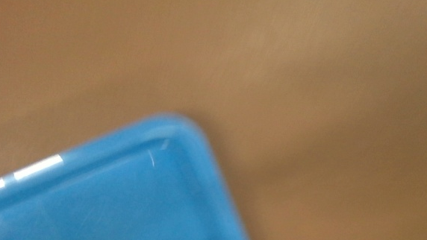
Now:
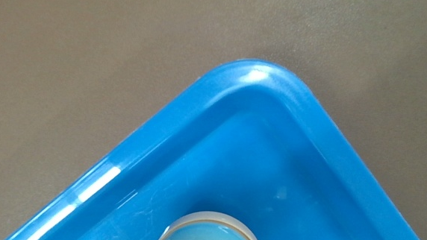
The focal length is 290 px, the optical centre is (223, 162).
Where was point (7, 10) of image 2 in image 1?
[19, 31]
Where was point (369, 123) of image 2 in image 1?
[241, 175]
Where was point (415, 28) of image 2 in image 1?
[279, 127]
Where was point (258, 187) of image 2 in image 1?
[162, 197]
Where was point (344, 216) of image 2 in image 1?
[211, 228]
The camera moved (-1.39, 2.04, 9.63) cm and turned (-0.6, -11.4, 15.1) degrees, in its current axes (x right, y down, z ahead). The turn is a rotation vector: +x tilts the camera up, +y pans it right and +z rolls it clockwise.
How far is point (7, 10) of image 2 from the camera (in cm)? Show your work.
Match in image 1: (19, 31)
Lens distortion: small
Without the rotation = (19, 31) rotated by (0.6, 11.4, -15.1) degrees = (71, 87)
Shift in y = 87 − 10 = 77 px
Pixels from centre = 87 − 162 = -75 px
Depth = (focal length × move down − pixels from centre × move ahead) / shift = (290 × 2.04 − (-75) × 9.63) / 77 = (591.6 − (-722.25)) / 77 = 1313.85 / 77 = 17.1 cm
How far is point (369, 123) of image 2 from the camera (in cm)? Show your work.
Match in image 1: (241, 175)
Lens distortion: small
Without the rotation = (241, 175) rotated by (0.6, 11.4, -15.1) degrees = (302, 159)
Shift in x = 302 − 369 = -67 px
Pixels from centre = 302 − 223 = 79 px
Depth = (focal length × move right − pixels from centre × move ahead) / shift = (290 × (-1.39) − 79 × 9.63) / (-67) = (-403.1 − 760.77) / (-67) = -1163.87 / (-67) = 17.4 cm
